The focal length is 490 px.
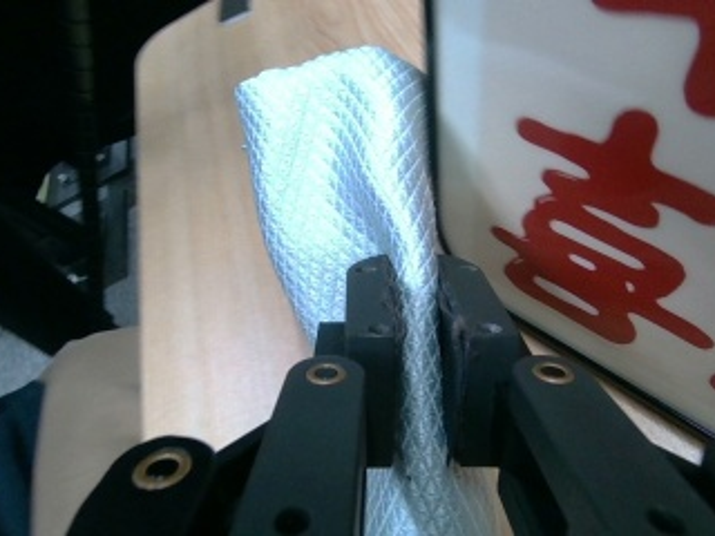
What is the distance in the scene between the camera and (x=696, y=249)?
8.2cm

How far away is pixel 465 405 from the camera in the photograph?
0.250ft

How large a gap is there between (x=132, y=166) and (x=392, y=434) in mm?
1432

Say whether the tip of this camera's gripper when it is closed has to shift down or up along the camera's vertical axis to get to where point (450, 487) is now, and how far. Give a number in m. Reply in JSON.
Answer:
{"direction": "down", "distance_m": 0.032}

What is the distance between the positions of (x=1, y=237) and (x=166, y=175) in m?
0.131

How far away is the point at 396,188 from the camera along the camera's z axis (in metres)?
0.094

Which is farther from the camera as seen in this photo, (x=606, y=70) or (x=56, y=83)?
(x=56, y=83)

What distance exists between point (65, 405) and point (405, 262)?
0.200 metres

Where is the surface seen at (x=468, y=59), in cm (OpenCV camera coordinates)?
(2.1, -4.0, 9.2)

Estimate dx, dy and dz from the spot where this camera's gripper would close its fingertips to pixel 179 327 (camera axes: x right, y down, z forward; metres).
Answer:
(-0.082, 0.017, 0.083)

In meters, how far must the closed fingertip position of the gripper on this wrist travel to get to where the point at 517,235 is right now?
0.031

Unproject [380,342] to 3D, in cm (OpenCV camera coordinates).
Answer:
(0.4, 1.2, 7.5)

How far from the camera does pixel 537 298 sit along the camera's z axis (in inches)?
5.02

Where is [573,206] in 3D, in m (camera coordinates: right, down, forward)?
(0.044, -0.012, 0.097)

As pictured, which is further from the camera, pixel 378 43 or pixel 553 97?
pixel 378 43

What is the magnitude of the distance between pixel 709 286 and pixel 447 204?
0.062 m

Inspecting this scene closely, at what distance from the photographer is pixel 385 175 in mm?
95

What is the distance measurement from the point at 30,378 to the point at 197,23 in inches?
44.01

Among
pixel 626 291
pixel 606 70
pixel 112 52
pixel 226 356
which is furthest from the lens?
pixel 112 52

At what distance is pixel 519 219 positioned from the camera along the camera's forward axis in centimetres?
11.2

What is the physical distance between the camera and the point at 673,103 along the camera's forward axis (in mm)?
70

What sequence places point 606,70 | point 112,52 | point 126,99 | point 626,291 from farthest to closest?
point 126,99
point 112,52
point 626,291
point 606,70

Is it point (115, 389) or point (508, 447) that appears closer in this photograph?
point (508, 447)

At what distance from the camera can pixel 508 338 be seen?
0.241 feet

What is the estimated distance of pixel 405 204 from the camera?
9.4 cm

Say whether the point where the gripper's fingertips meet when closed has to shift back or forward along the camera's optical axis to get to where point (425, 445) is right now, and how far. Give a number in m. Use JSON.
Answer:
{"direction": "back", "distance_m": 0.028}

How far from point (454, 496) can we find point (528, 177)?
0.064 metres
